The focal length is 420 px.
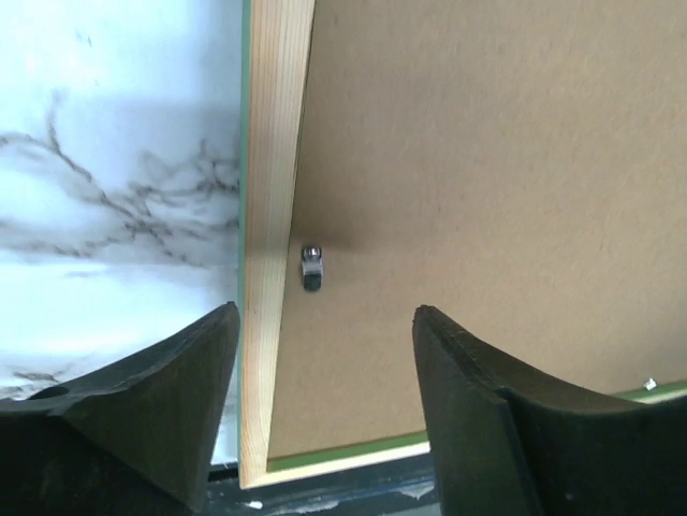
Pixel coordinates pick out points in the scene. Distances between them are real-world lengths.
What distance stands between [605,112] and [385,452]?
23.1cm

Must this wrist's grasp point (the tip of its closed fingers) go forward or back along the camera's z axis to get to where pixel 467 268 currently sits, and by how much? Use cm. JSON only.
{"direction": "forward", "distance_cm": 4.5}

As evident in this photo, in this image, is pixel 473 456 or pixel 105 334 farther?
pixel 105 334

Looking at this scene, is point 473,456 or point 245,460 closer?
point 473,456

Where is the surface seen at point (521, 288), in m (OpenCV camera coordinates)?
(0.090, 0.013, 0.215)

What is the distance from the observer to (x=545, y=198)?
182mm

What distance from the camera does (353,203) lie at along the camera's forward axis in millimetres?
156

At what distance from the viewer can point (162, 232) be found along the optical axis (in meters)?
0.150

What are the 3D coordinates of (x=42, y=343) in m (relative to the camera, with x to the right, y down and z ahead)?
(-0.122, 0.032, 0.167)

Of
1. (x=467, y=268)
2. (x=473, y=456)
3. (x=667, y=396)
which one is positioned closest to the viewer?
(x=473, y=456)

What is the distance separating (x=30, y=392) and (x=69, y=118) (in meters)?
0.132

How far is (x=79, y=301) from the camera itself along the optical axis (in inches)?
6.27

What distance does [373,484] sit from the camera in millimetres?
359

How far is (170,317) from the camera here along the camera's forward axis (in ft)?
0.579

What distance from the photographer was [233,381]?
0.707 ft

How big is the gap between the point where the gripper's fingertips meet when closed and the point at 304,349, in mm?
57

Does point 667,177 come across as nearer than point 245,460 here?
Yes

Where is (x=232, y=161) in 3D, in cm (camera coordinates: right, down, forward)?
(-3.8, -3.4, 14.0)

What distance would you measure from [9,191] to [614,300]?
29.1 cm

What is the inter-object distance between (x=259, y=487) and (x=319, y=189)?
25.5 cm

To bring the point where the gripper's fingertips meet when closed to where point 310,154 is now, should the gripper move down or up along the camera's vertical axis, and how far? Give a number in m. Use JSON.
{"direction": "up", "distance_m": 0.055}

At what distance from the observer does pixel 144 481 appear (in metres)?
0.077

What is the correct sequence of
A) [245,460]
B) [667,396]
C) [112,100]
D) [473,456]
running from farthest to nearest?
[667,396] → [245,460] → [112,100] → [473,456]

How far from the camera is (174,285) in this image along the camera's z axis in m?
0.166

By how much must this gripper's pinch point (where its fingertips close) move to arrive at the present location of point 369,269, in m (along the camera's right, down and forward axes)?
(0.016, -0.016, 0.029)

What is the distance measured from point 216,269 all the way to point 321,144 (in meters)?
0.066
